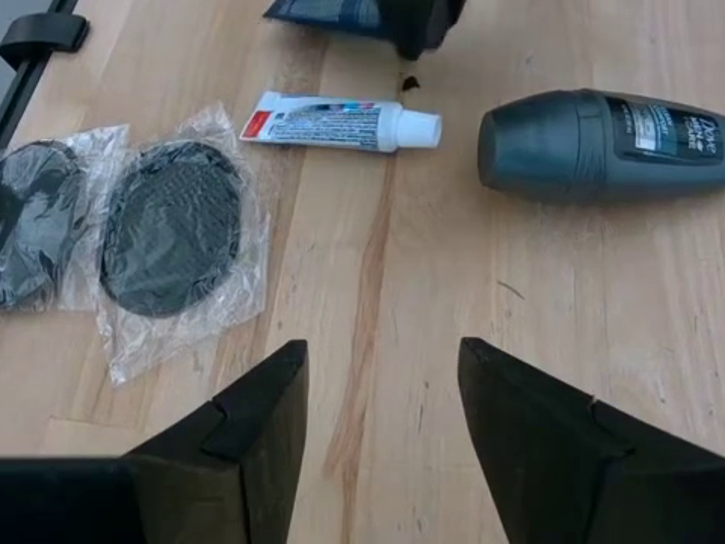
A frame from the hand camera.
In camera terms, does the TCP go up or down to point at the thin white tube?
Up
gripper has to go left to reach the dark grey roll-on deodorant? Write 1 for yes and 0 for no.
0
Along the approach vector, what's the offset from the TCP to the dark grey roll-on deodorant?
98 mm
